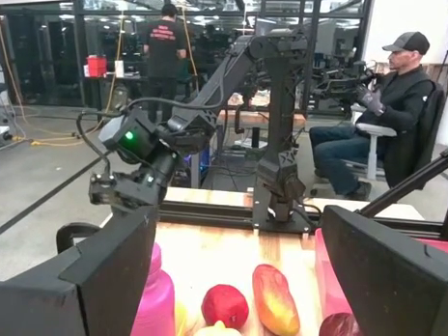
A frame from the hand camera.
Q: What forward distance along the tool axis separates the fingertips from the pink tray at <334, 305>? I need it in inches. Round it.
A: approx. 10 in
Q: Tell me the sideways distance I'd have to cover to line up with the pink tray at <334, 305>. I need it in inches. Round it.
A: right by 7 in
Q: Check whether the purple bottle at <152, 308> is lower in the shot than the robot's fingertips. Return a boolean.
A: true
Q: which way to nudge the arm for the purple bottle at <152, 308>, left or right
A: left
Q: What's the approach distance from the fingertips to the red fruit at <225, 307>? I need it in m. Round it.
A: approx. 0.24 m
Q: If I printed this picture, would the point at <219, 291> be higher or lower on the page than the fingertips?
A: lower
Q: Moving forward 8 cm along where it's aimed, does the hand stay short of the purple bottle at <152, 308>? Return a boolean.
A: true
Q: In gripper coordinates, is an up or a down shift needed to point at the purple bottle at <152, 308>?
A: down
